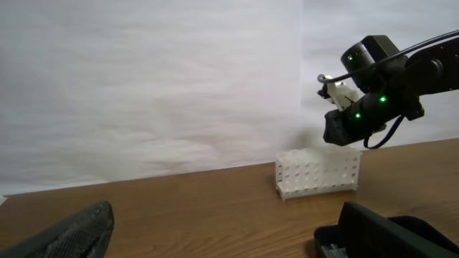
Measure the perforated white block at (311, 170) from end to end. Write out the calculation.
Real size ~ 18.6 cm
Edge pixels: (276, 176), (359, 164)
Apparent size = sqrt((359 - 276)**2 + (176 - 164)**2) = 84 px
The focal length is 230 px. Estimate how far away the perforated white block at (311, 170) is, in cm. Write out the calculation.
Depth = focal length * real size / apparent size = 230 * 18.6 / 84 = 50.9 cm
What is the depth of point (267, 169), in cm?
65.6
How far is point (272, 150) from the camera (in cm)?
67.6
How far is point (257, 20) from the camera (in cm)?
55.9
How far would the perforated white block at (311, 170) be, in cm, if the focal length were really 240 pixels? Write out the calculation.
Depth = focal length * real size / apparent size = 240 * 18.6 / 84 = 53.1 cm
